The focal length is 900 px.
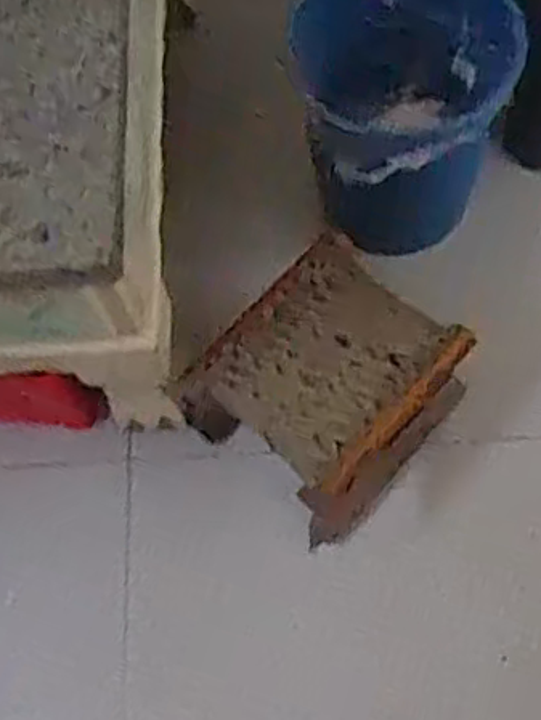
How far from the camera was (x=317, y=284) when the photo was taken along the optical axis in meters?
1.029

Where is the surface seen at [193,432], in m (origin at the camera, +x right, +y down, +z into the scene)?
(-0.096, 0.094, 1.134)

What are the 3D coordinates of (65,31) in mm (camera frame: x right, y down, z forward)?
(-172, -273, 816)

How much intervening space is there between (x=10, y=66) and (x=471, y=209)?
2.319 feet

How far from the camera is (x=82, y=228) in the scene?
75.4 centimetres

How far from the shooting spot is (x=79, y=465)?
45.11 inches

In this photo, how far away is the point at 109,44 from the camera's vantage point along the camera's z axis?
790 mm

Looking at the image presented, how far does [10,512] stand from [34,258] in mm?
513

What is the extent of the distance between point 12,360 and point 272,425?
0.279 metres

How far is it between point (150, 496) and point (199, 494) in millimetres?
64

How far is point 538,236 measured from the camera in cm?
131.3

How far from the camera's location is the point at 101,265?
75.6 cm

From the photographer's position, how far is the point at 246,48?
1.440 meters

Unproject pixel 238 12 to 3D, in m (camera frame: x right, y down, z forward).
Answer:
(-0.044, -0.500, 1.399)

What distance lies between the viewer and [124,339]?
0.895 meters

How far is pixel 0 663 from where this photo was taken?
3.707 feet

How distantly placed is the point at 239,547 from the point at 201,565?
5.5cm
